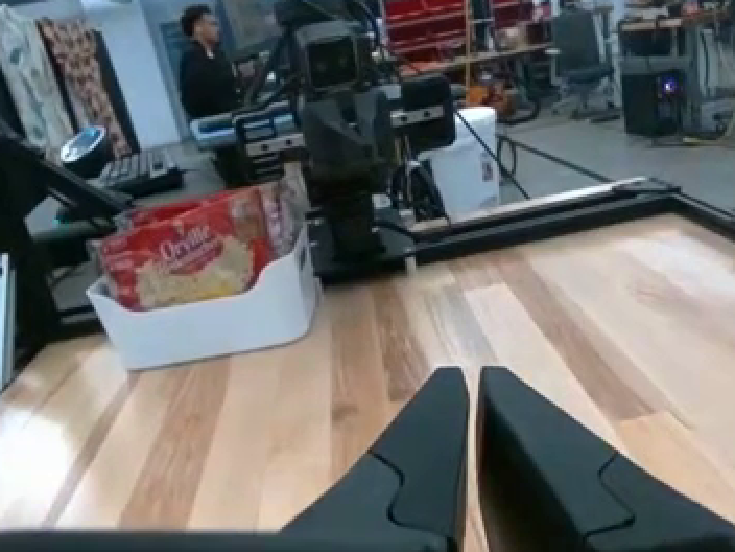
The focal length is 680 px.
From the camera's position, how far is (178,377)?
609 millimetres

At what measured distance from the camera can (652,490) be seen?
0.213ft

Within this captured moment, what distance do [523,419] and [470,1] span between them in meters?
5.318

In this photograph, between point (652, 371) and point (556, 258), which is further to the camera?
point (556, 258)

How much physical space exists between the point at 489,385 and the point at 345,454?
359 millimetres

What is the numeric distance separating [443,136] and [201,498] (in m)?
0.368

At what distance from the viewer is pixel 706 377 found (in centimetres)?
43.5

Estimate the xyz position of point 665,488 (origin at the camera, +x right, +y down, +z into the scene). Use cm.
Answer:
(3.0, 2.1, 6.5)

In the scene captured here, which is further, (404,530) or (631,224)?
(631,224)

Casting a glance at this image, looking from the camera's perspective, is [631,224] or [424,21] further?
[424,21]

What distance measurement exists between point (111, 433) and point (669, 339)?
431mm

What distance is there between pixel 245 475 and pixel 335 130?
28.2 centimetres

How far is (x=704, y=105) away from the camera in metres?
4.612

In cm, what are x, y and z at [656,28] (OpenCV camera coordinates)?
(199.5, -170.5, 453.0)

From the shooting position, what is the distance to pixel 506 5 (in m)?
4.950

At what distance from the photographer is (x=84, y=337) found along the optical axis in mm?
756

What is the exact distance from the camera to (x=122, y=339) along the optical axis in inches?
25.02

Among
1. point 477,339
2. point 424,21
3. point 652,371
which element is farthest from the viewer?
point 424,21

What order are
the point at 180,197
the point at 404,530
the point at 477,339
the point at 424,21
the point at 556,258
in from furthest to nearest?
the point at 424,21 → the point at 180,197 → the point at 556,258 → the point at 477,339 → the point at 404,530

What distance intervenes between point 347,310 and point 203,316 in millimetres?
141

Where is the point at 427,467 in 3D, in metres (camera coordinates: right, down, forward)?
(0.006, 0.020, 0.071)

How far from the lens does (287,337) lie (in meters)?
0.627

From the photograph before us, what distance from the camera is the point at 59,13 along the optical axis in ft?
15.707
